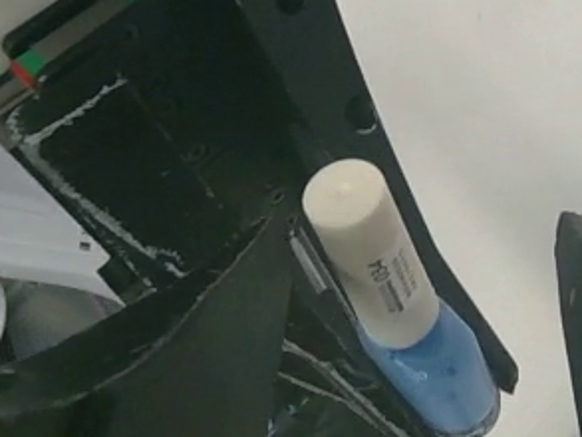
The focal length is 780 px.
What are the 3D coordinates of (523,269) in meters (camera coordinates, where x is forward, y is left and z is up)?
(0.576, -0.176, -0.039)

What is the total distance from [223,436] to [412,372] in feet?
0.212

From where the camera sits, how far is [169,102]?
0.169 meters

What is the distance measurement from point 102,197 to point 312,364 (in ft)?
0.213

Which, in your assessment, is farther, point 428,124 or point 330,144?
point 428,124

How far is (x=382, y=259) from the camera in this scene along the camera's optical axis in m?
0.140

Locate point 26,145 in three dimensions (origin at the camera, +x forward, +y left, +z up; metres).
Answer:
(0.146, 0.046, 0.013)

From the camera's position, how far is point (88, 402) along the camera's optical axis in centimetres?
7.0

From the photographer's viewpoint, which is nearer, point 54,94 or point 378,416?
point 54,94

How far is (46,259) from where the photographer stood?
0.541 metres

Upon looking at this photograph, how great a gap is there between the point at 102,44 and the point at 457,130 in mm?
522

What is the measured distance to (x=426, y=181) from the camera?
2.139 feet

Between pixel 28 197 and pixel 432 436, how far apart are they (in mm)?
421

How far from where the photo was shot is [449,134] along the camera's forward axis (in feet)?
2.128

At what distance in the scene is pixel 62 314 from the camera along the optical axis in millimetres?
903

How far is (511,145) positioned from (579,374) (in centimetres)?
50.8

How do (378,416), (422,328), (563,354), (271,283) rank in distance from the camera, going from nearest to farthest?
(271,283) < (422,328) < (378,416) < (563,354)

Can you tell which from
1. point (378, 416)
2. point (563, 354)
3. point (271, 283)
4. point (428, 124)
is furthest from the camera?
point (428, 124)

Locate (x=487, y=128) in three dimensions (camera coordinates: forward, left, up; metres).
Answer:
(0.625, -0.163, 0.075)

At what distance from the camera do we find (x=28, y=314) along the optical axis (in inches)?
37.00

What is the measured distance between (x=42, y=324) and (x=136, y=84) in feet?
2.674

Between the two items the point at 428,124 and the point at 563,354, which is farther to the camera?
the point at 428,124

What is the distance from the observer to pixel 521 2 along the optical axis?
0.635m
